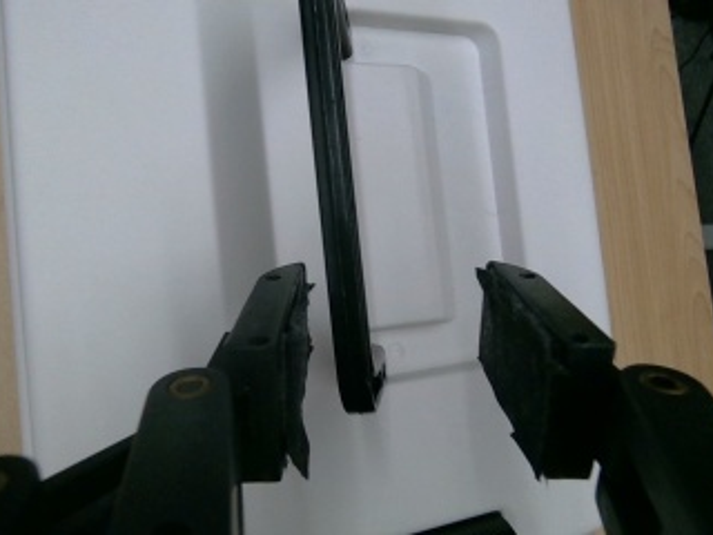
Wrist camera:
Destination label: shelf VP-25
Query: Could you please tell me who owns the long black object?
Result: I can't tell who owns it from the photo.
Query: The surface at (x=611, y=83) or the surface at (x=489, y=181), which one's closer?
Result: The surface at (x=489, y=181)
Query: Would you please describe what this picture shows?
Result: A long, narrow black object is seen between two dark gripper fingers, above a white panel with recessed rectangular shapes.
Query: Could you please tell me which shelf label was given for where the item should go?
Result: The label given is shelf VP-25.
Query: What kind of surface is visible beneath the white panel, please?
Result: A light wood-look surface.
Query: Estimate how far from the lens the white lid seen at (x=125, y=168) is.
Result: About 0.113 metres
